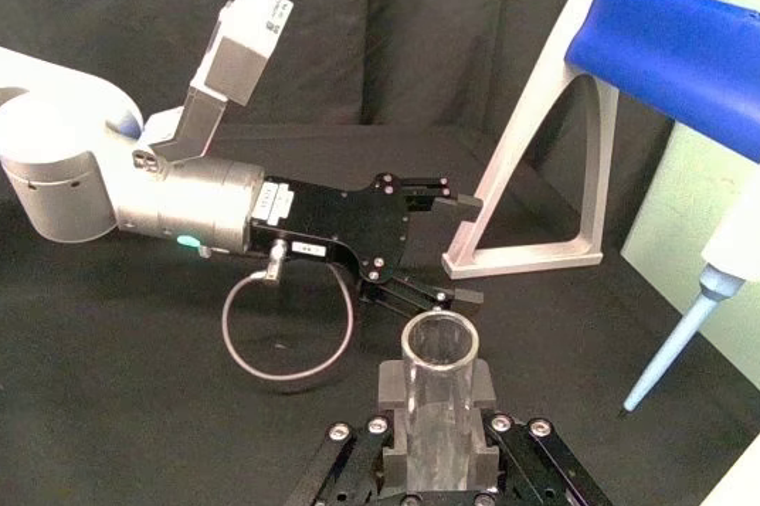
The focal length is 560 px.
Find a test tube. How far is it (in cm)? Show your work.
Pixel: (438, 339)
Endpoints: (406, 401), (471, 401)
Apparent size = 471 - 406 = 65 px
True size ~ 1.6 cm
Distance from the camera = focal length * true size / apparent size = 560 * 1.6 / 65 = 13.8 cm
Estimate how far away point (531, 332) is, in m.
0.47
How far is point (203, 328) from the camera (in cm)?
42.1
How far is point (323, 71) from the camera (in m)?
0.77
